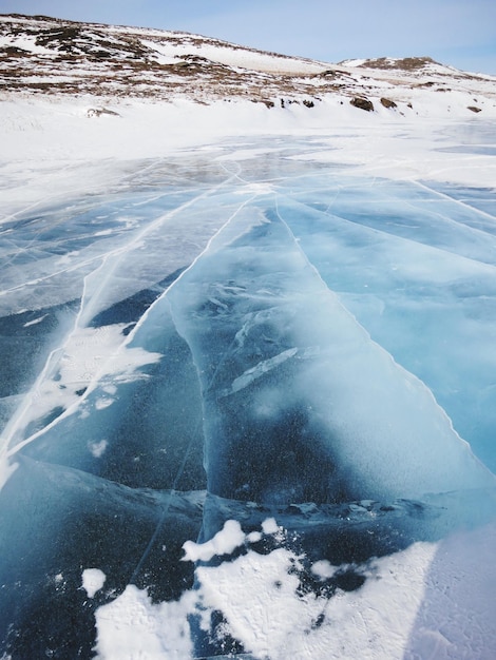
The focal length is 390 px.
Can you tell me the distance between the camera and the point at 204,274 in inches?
131

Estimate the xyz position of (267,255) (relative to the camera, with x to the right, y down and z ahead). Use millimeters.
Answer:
(182, -692, 3631)

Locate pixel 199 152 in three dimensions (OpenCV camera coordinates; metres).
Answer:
(-1.29, -4.78, 10.51)

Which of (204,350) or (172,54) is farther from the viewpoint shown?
(172,54)

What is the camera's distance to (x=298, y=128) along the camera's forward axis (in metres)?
17.9

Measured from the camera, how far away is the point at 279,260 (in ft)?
11.5

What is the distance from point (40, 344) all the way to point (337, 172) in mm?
6192

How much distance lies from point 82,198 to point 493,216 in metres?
5.46

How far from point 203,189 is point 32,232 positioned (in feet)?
8.87

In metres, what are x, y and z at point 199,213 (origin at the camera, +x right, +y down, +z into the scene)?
(-0.61, -1.47, 4.93)

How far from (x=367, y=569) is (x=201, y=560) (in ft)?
1.72

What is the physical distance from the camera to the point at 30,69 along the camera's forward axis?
28.4 m

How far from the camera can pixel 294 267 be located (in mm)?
3361

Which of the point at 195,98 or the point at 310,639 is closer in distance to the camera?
the point at 310,639

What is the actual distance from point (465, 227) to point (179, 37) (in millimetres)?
76390

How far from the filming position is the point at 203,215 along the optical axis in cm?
484

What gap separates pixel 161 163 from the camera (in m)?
8.77

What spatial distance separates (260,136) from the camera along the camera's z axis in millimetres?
14164

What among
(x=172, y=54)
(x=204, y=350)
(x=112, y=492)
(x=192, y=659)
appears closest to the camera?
(x=192, y=659)

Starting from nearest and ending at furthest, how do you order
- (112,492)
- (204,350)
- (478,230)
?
(112,492)
(204,350)
(478,230)

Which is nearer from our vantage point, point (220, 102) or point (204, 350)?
point (204, 350)

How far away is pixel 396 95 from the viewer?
31719mm

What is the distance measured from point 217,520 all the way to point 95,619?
1.47ft
